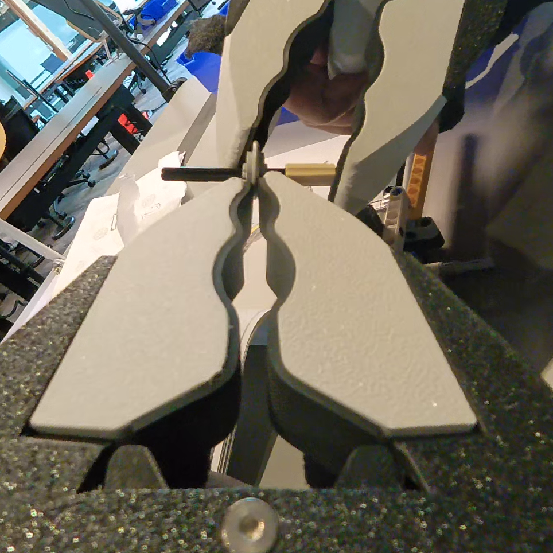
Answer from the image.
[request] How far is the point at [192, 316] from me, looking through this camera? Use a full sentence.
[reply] From the lens, the point at [192, 316] is about 82 mm away.
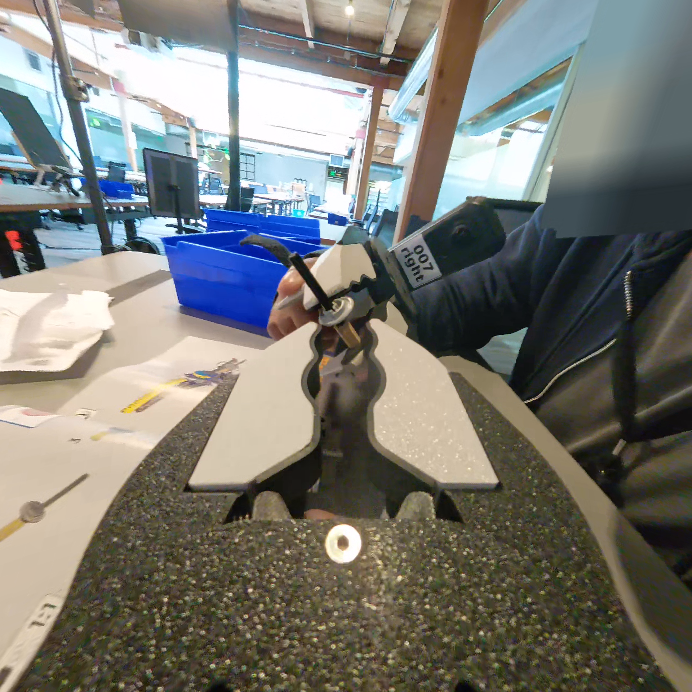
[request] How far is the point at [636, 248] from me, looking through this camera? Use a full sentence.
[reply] From the lens, the point at [636, 248] is about 252 mm away.
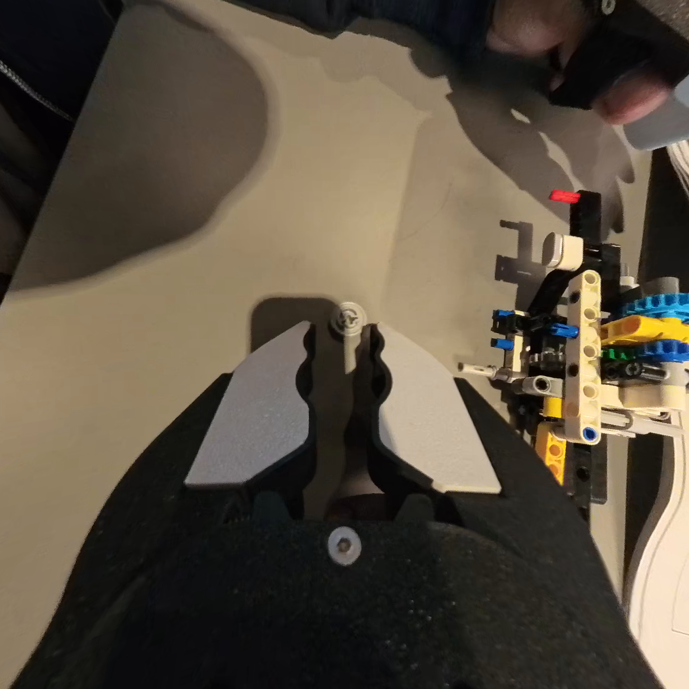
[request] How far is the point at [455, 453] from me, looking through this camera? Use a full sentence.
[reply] From the lens, the point at [455, 453] is about 71 mm away.
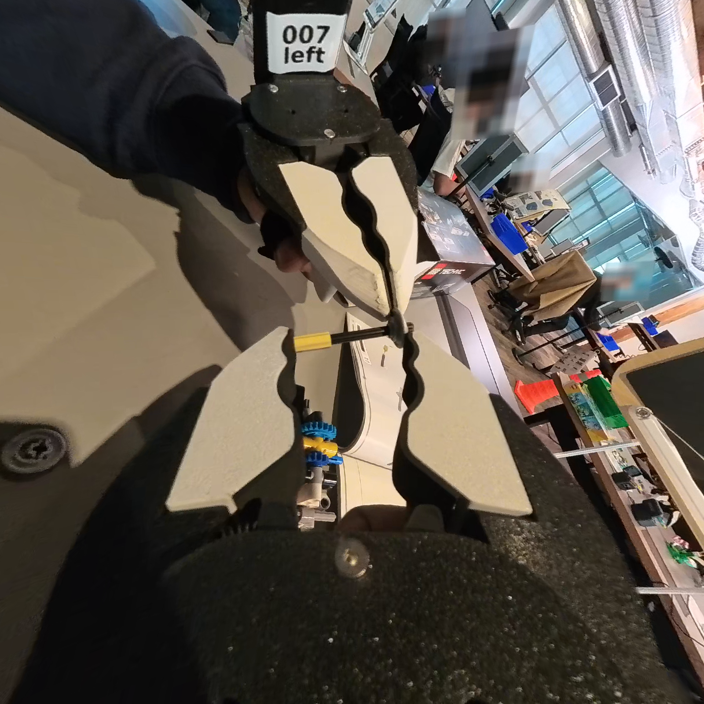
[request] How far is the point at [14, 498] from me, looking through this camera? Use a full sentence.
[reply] From the lens, the point at [14, 498] is about 123 mm away.
